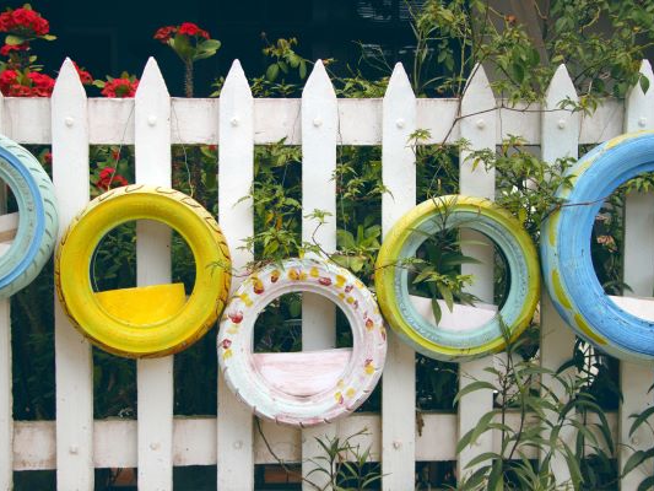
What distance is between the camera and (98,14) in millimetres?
5402

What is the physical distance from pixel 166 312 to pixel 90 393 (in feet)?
1.18

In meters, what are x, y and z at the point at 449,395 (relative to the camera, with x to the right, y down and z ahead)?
(0.41, 0.50, 2.88)

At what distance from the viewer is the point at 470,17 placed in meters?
2.80

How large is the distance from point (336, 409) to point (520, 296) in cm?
65

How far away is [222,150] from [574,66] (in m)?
1.44

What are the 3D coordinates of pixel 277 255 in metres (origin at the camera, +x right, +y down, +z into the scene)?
(-0.14, 0.03, 2.57)

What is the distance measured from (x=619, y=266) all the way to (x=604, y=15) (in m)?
1.79

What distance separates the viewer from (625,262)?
275 cm

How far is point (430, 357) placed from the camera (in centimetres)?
274

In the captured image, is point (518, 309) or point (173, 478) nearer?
point (518, 309)

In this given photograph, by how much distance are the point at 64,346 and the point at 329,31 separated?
10.6 ft

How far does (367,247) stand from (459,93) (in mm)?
566

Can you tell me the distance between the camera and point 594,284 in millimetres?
2502

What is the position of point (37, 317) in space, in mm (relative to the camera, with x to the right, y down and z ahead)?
(-945, 234, 2866)

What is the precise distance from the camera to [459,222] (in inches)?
103

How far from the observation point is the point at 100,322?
8.40 feet

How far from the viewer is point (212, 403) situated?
2984 mm

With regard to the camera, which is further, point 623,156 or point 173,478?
point 173,478

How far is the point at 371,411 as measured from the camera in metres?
2.88
